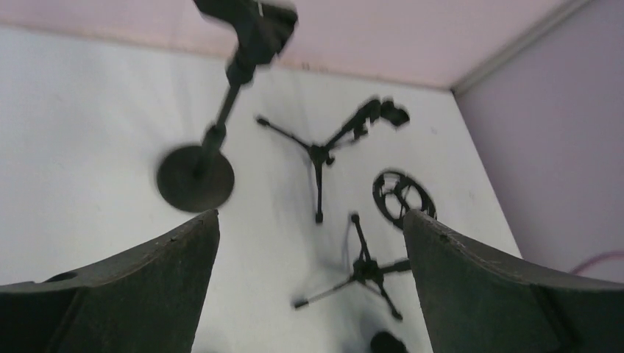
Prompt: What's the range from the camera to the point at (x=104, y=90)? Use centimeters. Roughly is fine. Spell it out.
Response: forty-six centimetres

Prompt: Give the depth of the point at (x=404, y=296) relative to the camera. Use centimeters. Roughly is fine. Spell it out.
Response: fifty-seven centimetres

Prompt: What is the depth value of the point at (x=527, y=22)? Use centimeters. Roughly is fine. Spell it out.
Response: seventy-four centimetres

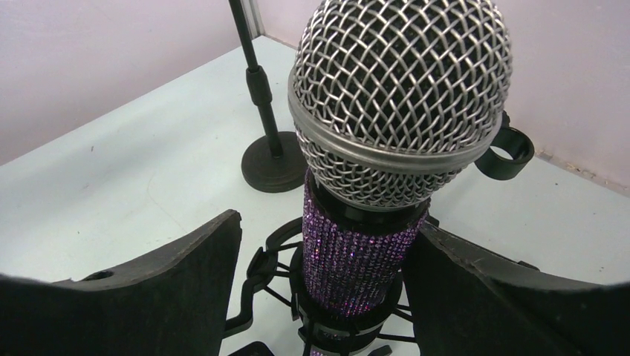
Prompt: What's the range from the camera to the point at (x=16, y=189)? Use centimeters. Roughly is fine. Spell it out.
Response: forty-nine centimetres

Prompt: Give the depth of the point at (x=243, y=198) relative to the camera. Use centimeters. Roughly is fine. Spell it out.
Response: forty-three centimetres

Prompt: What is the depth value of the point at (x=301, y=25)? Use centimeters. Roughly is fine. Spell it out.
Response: sixty-six centimetres

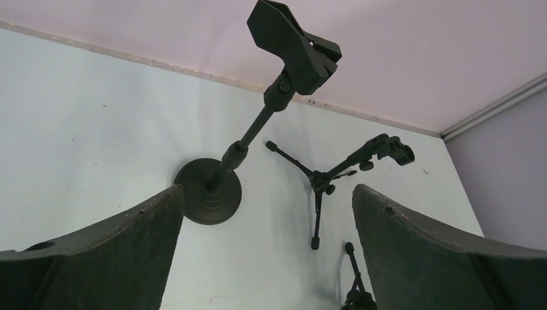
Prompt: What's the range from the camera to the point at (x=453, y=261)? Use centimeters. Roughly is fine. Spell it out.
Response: seven centimetres

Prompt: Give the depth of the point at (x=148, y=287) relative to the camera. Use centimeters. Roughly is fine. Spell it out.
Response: ten centimetres

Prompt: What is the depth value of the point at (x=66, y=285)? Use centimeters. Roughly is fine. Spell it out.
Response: six centimetres

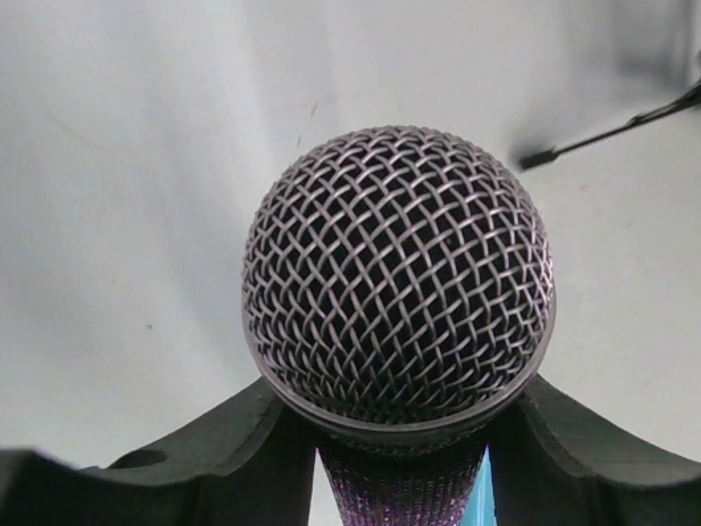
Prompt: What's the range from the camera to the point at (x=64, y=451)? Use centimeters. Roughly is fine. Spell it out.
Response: thirty-four centimetres

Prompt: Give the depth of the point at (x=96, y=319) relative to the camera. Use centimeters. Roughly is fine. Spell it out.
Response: thirty-three centimetres

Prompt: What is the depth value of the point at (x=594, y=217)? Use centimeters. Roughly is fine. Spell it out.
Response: thirty-three centimetres

